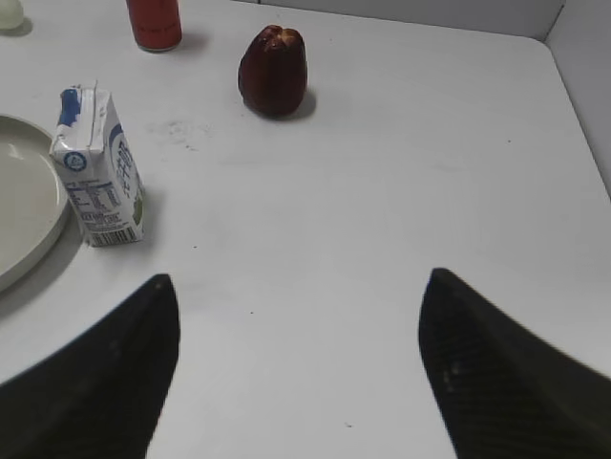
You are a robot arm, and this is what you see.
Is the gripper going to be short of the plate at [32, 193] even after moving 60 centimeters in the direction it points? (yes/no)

no

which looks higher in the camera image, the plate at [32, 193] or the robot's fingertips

the plate at [32, 193]

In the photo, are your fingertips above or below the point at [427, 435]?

above

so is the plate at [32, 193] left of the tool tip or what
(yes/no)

yes

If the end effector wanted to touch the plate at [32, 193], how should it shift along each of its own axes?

21.6 centimeters to the left, 7.3 centimeters down, 26.4 centimeters forward

